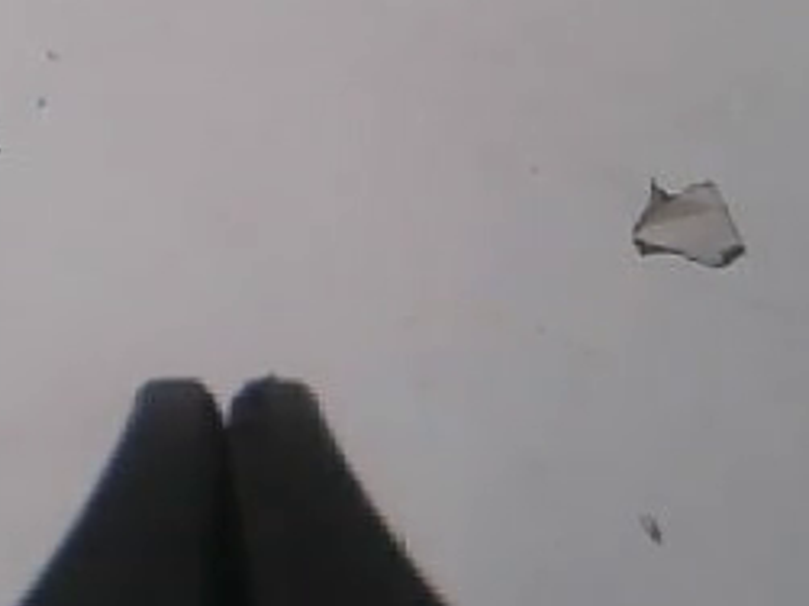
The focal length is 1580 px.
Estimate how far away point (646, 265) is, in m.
0.305
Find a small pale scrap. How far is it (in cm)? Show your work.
Location: (691, 224)
Edges: (636, 224), (733, 224)
Apparent size = 733 - 636 = 97 px
Actual size ≈ 1.9 cm
Distance from the camera = focal length × actual size / apparent size = 1580 × 1.9 / 97 = 30.9 cm
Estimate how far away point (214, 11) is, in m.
0.360
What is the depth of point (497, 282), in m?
0.301
